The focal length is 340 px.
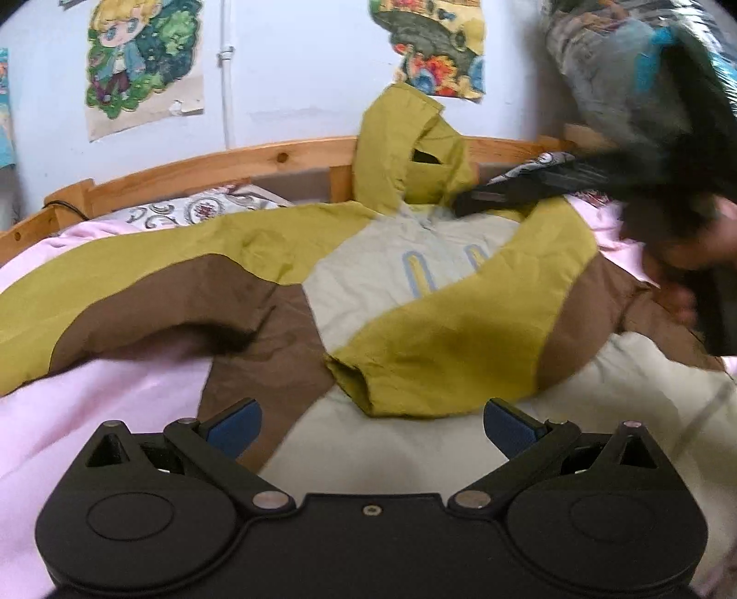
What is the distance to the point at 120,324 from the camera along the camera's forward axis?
208 mm

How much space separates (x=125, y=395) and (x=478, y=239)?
492 mm

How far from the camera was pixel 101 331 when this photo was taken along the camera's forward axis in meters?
0.197

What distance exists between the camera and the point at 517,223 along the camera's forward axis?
52.8 centimetres

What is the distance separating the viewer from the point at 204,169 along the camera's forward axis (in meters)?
0.509

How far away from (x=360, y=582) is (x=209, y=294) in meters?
0.288

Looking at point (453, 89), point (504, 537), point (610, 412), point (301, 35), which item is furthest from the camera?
point (453, 89)

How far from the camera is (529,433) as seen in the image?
9.9 cm

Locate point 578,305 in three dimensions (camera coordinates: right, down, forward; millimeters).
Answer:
(226, -12, 339)

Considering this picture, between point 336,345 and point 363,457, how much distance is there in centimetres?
14.4

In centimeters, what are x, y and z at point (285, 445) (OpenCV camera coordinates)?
(-7.0, 10.1, 25.3)

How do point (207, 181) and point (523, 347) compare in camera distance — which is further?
point (207, 181)

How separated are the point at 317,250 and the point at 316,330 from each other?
14.8cm

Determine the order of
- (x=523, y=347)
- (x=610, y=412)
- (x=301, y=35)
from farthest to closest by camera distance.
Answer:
(x=301, y=35)
(x=523, y=347)
(x=610, y=412)

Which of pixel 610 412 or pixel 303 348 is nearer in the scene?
pixel 610 412

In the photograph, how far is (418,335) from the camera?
33.8 centimetres

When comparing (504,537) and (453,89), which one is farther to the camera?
(453,89)

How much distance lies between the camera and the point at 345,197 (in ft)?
2.043

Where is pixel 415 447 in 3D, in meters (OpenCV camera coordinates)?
(0.031, 0.100, 0.251)

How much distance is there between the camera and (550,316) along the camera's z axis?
0.339m

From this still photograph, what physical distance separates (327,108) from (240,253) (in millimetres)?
401

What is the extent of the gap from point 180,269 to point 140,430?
0.466ft

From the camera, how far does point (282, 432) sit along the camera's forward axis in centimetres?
26.3
